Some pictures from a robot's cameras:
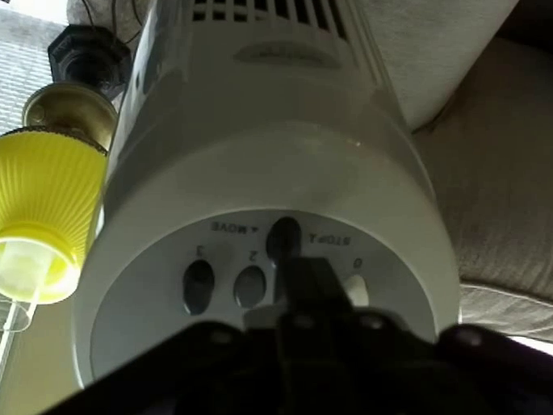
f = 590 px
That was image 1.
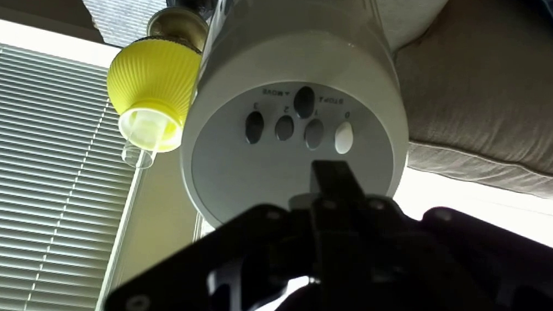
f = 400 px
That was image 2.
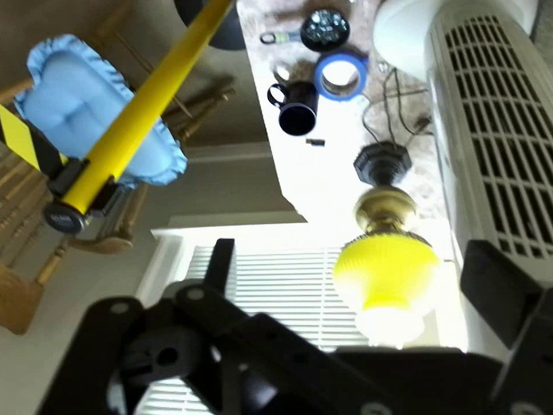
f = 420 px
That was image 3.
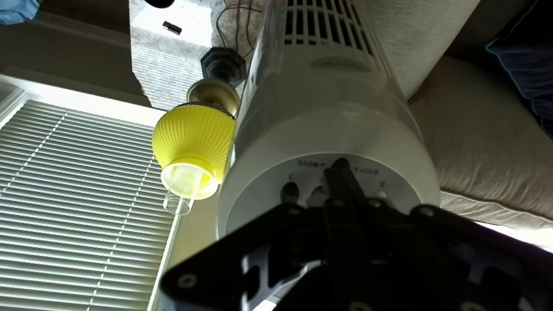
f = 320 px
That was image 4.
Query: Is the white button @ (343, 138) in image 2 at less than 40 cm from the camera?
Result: Yep.
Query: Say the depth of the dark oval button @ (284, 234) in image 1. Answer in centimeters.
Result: 19.6 cm.
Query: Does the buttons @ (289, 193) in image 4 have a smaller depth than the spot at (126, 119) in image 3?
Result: Yep.
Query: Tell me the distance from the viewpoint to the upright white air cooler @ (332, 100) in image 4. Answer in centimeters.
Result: 17.2 cm.
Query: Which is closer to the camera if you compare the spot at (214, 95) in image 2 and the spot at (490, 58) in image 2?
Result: The spot at (214, 95) in image 2.
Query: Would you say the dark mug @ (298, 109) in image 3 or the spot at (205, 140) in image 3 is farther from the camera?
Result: The spot at (205, 140) in image 3.
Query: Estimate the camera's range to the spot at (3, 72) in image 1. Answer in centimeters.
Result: 93.1 cm.
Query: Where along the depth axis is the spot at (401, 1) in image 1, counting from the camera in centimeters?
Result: 76.5 cm.
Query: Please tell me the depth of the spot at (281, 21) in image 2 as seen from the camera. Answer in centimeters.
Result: 22.2 cm.
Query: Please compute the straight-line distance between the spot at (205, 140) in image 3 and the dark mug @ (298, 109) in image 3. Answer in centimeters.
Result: 92.7 cm.
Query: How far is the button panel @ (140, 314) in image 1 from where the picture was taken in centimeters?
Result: 20.8 cm.
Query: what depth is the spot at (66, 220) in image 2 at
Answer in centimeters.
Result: 86.5 cm.
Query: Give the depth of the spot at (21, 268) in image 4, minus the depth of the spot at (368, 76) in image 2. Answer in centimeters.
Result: 50.9 cm.
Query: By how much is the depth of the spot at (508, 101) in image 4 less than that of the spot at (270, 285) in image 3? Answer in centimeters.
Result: 33.2 cm.
